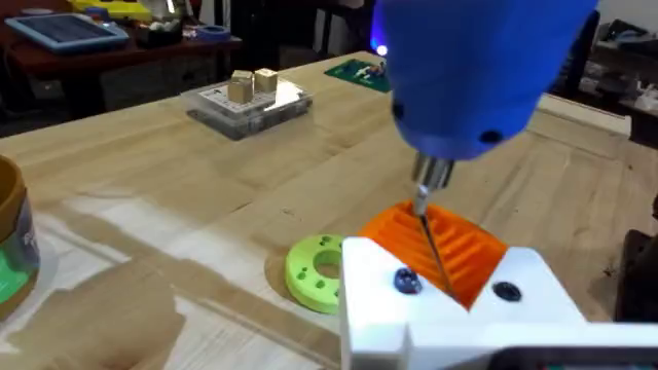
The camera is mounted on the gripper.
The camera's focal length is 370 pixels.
### Roughly how far is the surface at 101,276 from the surface at 589,147 in the actual scene?
Roughly 83.3cm.

### what is distance of the surface at 157,199 to the camera
Roughly 44.2cm.

### Depth of the surface at 101,276 from the viewer?
Roughly 34.3cm.

